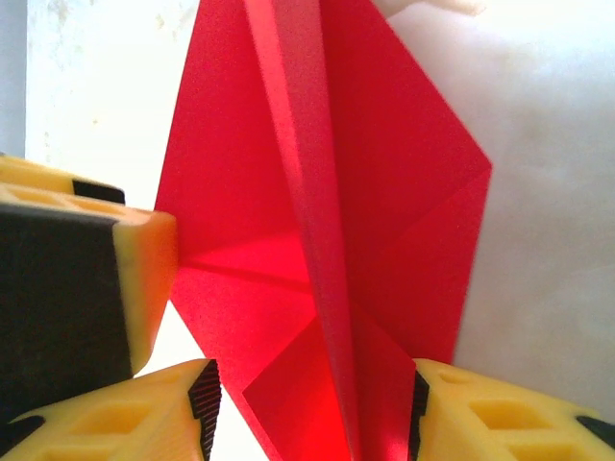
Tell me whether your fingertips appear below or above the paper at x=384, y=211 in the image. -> below
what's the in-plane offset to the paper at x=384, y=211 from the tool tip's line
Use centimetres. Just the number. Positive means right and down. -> 1.9, -3.7
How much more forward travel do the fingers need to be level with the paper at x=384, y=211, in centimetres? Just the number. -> 1.8
